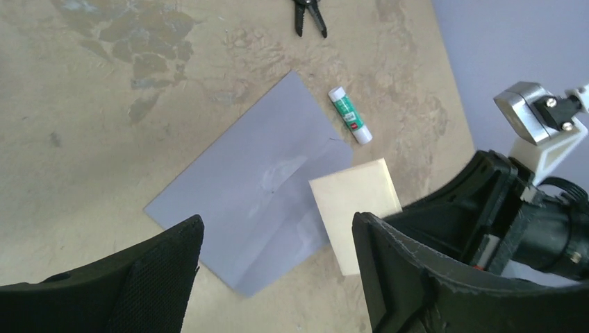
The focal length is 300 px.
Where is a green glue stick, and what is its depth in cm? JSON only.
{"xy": [346, 109], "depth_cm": 37.9}
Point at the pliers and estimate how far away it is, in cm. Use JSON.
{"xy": [299, 14], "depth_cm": 35.7}
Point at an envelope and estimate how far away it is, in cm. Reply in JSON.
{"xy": [242, 186], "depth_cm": 30.2}
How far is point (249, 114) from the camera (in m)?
0.312
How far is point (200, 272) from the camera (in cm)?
27.1
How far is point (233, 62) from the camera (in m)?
0.307
